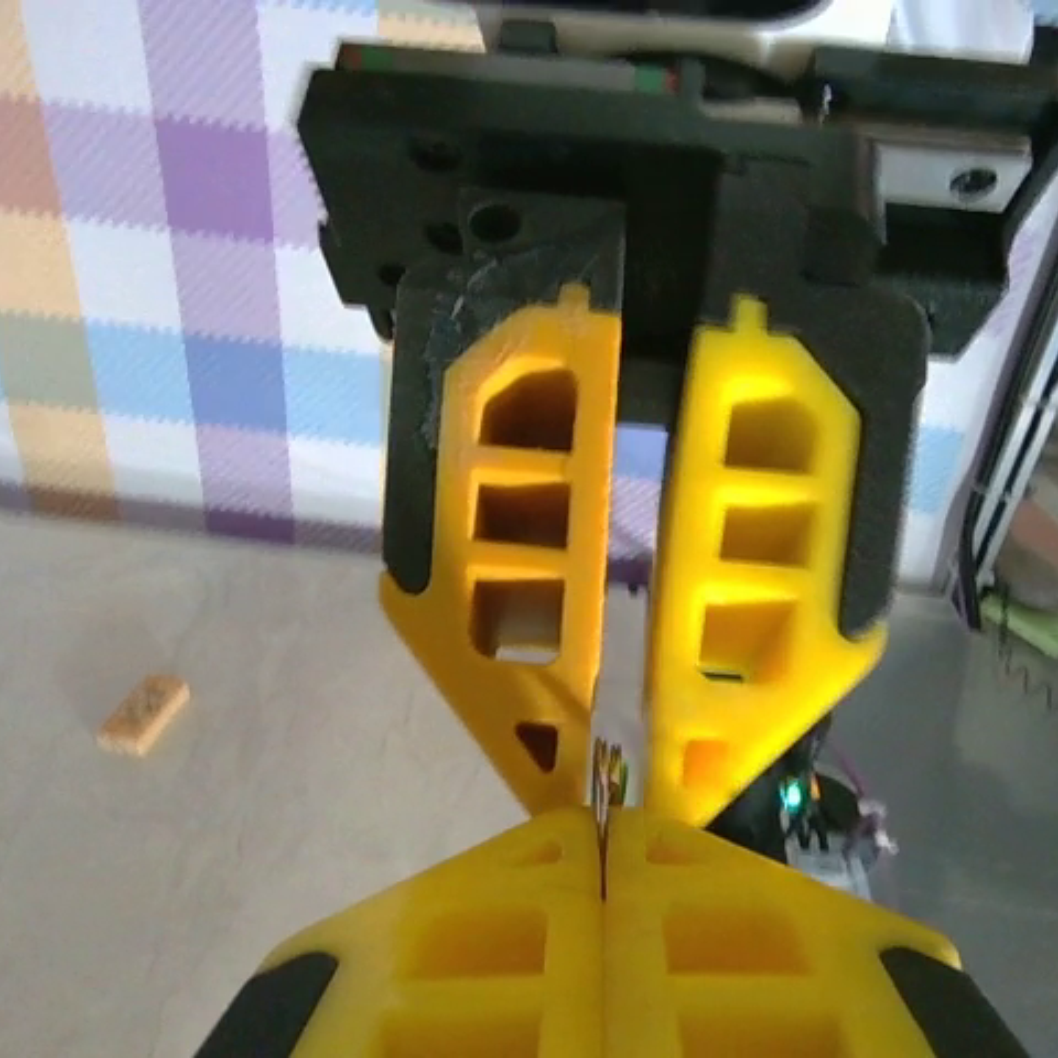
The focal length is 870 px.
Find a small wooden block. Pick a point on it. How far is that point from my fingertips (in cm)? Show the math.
Where the fingertips would meet: pixel (603, 859), depth ≈ 9.3 cm
Small wooden block: pixel (142, 710), depth ≈ 57.9 cm
Ahead = object depth - fingertip depth = 57.9 - 9.3 = 48.6 cm
Right of the fingertips ≈ -30.6 cm
Down from the fingertips ≈ 8.5 cm
Straight-line distance = √(ahead² + right² + down²) = √(48.6² + (-30.6)² + 8.5²) = 58.1 cm
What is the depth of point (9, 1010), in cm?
42.1
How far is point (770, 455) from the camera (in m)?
0.105
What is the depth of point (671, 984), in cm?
6.1
